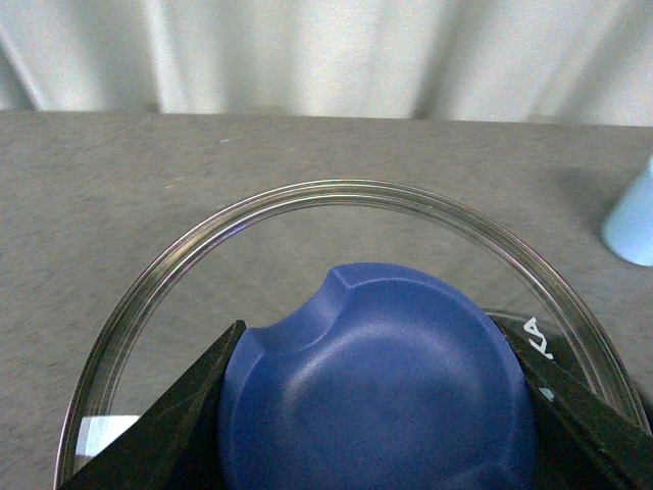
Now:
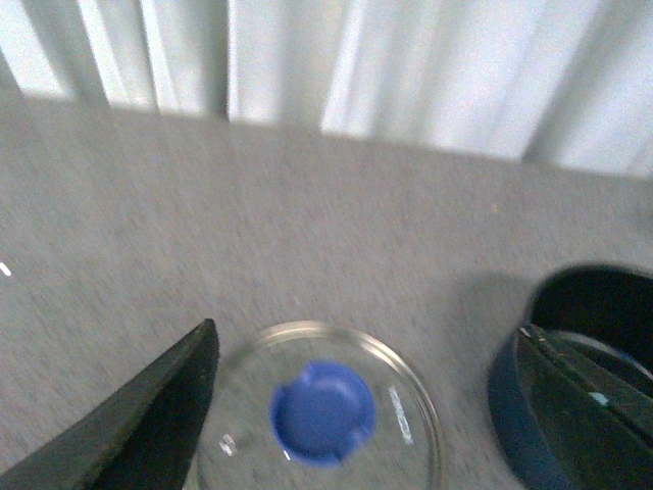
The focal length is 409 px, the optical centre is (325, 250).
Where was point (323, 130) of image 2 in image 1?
[165, 110]
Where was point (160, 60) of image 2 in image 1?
out of view
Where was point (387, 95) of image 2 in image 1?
[230, 60]
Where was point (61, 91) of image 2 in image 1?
out of view
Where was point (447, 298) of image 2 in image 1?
hidden
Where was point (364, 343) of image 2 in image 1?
hidden
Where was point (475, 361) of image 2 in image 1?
hidden
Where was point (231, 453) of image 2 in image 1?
out of view
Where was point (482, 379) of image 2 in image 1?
hidden
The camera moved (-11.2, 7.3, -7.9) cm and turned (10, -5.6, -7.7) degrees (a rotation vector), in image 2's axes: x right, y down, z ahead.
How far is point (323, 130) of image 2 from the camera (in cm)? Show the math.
Same point in image 1: (165, 110)
Lens distortion: small
Without the rotation = (165, 110) rotated by (-10, 5.6, 7.7) degrees = (229, 173)
Disparity in x = 229 - 323 = -94 px
Pixels from centre = 229 - 325 = -96 px
Depth = (focal length * move right - pixels from centre * move ahead) / disparity = (409 * (-11.2) - (-96) * (-7.9)) / (-94) = (-4580.8 - 758.4) / (-94) = -5339.2 / (-94) = 56.8 cm
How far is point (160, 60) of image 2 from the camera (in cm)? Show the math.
Same point in image 1: out of view, so can't triangulate
Estimated depth ~ 49.5 cm
